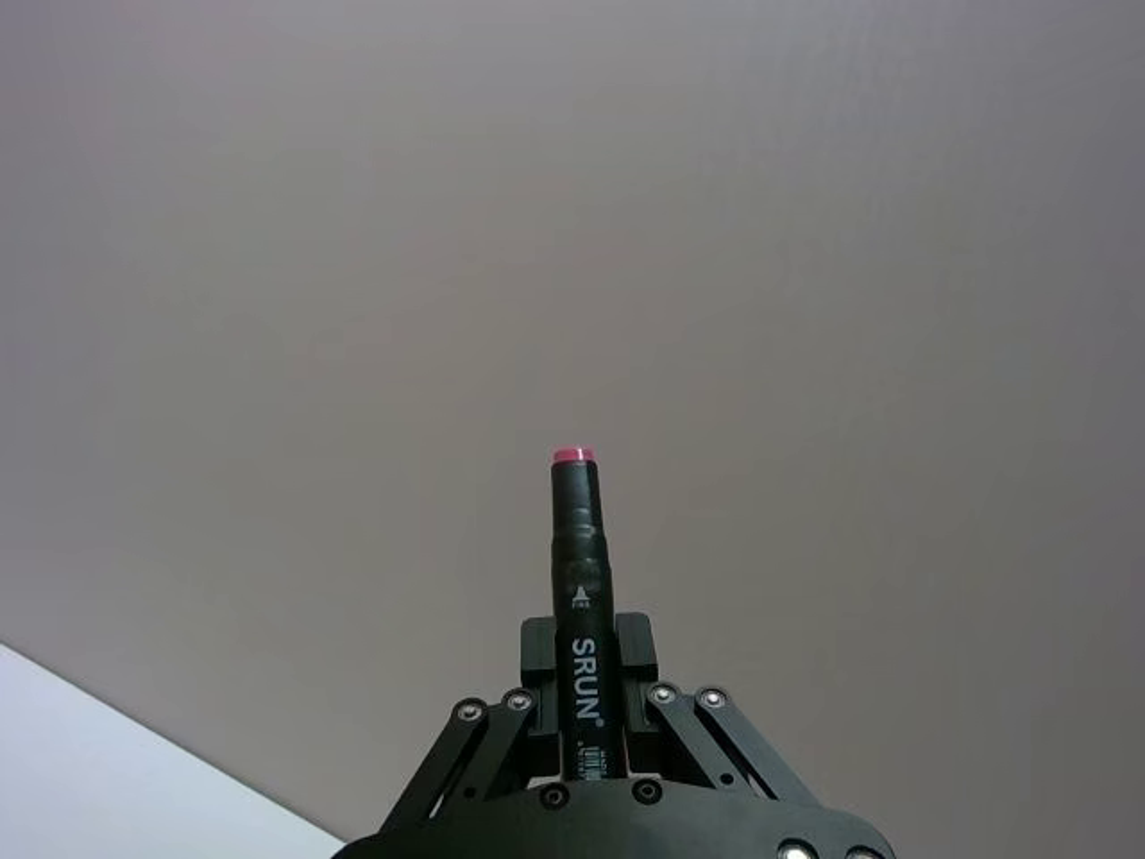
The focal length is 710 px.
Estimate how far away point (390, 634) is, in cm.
37.4
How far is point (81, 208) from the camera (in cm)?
44.5
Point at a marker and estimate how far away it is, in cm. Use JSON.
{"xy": [591, 705], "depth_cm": 14.2}
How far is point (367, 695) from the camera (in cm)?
37.7
